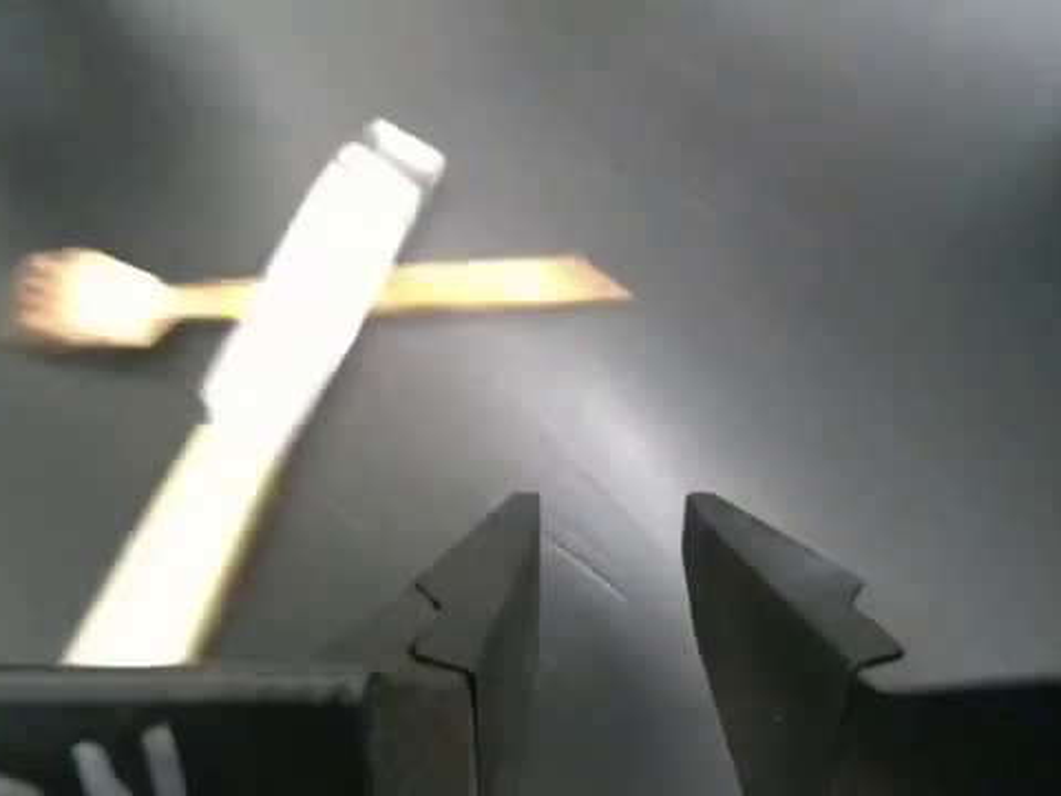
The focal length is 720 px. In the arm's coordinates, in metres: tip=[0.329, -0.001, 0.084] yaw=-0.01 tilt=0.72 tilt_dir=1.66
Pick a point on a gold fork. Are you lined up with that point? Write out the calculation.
Gold fork: at (93, 301)
Spot straight below the gripper: (615, 585)
Gap right in the picture ≈ -0.153 m
Gap up in the picture ≈ 0.080 m
Picture right, in the arm's axes = (cos(yaw), sin(yaw)) = (cos(-0.01), sin(-0.01)) = (1.000, -0.010)
Picture up, in the arm's axes = (-sin(yaw), cos(yaw)) = (0.010, 1.000)
Move = gap right · picture right + gap up · picture up = -0.153 · (1.000, -0.010) + 0.080 · (0.010, 1.000) = (-0.152, 0.082) m
Goal = tip + move = (0.329, -0.001) + (-0.152, 0.082) = (0.177, 0.081) m
Distance to move = √((-0.152)² + 0.082²) = 0.173 m
Lined up (within 0.02 m)? 0.173 ≥ 0.02, so no
